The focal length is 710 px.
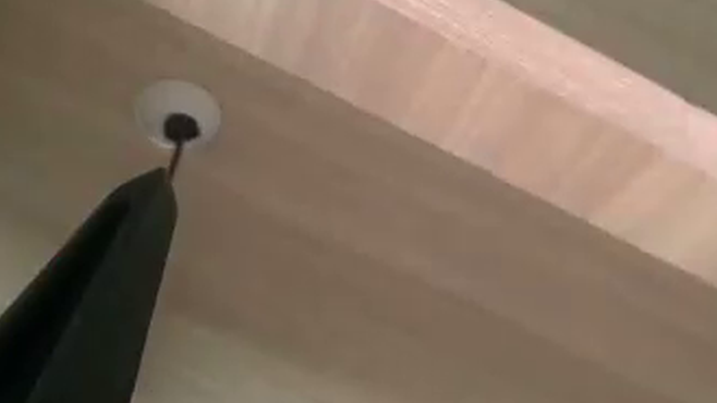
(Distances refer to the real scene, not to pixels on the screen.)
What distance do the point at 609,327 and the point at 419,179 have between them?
19.0cm

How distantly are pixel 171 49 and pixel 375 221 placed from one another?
7.83 inches

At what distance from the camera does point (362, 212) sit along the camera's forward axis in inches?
20.76

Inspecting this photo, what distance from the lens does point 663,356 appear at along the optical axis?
0.552 m

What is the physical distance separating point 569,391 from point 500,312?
0.077 metres

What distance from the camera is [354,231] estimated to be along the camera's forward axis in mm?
518

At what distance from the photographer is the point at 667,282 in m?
0.577

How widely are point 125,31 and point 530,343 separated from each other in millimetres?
378

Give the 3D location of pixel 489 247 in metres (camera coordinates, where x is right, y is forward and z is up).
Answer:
(0.103, 0.548, -0.036)

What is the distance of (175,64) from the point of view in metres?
0.535

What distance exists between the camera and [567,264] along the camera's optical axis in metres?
0.562

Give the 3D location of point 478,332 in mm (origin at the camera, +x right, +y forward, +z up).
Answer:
(89, 511, -95)

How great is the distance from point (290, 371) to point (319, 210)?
0.397 feet

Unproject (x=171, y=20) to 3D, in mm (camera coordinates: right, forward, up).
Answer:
(-139, 544, 136)

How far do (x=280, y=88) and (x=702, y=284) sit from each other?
386 millimetres

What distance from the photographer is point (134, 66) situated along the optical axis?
52.4 cm

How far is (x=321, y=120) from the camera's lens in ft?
1.798

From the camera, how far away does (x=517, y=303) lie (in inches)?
20.94
